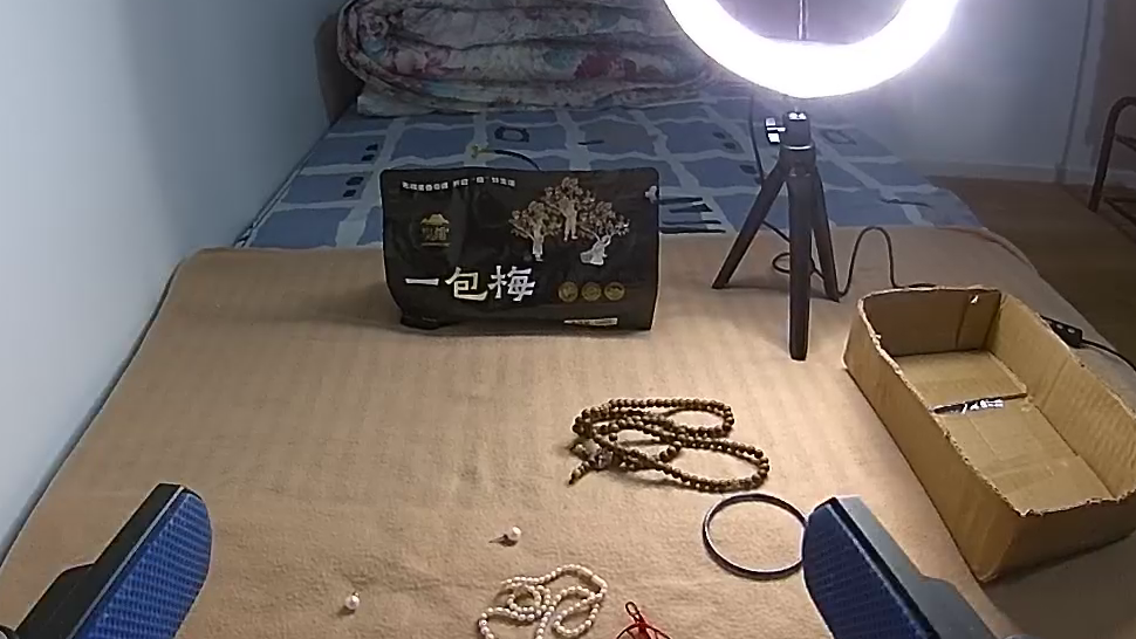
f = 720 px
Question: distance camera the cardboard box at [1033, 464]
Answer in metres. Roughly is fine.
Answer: Somewhere near 0.42 metres.

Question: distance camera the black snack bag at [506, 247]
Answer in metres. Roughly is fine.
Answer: Somewhere near 0.61 metres.

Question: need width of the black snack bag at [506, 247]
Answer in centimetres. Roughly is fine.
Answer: About 13 centimetres across.

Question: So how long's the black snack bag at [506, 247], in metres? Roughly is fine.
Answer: I'd put the black snack bag at [506, 247] at 0.23 metres.

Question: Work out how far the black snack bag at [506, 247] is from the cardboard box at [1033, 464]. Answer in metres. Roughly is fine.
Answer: Looks like 0.47 metres.

